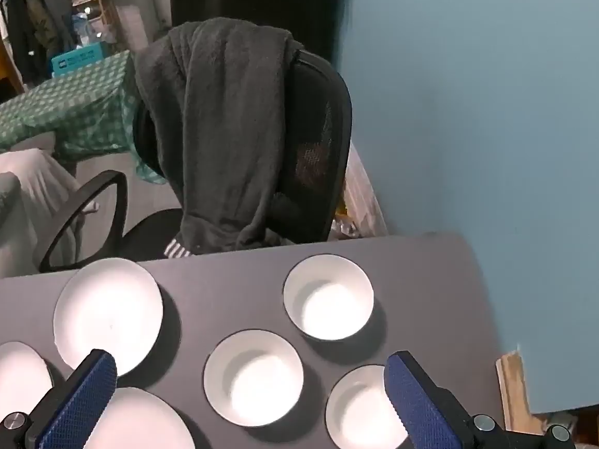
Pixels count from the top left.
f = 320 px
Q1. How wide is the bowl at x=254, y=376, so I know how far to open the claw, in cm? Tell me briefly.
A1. From the image, the width of the bowl at x=254, y=376 is estimated at 10.8 centimetres.

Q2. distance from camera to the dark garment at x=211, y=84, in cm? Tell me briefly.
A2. The dark garment at x=211, y=84 sits 44.7 centimetres from the camera.

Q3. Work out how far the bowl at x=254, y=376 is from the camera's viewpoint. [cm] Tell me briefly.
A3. Measured from the camera, the bowl at x=254, y=376 is 35.3 centimetres away.

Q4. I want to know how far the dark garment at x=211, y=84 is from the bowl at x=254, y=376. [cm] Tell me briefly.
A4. As the crow flies, the dark garment at x=211, y=84 to the bowl at x=254, y=376 is 42.8 centimetres.

